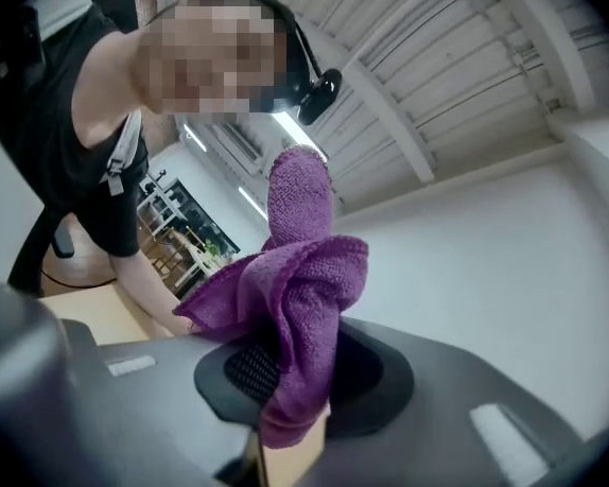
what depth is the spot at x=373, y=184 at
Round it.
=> Approx. 212 centimeters
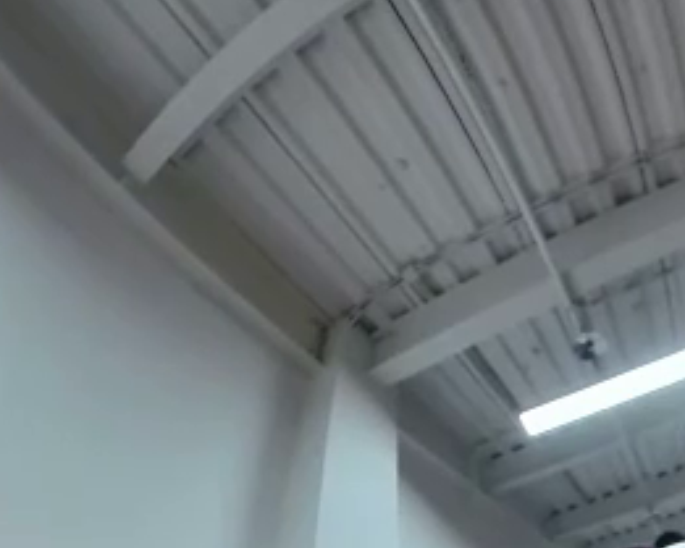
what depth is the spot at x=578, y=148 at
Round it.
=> Approx. 179 centimeters
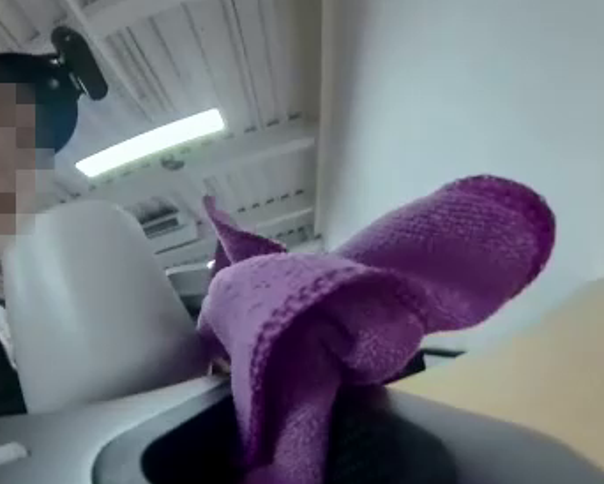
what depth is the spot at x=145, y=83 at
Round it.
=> Approx. 179 centimeters
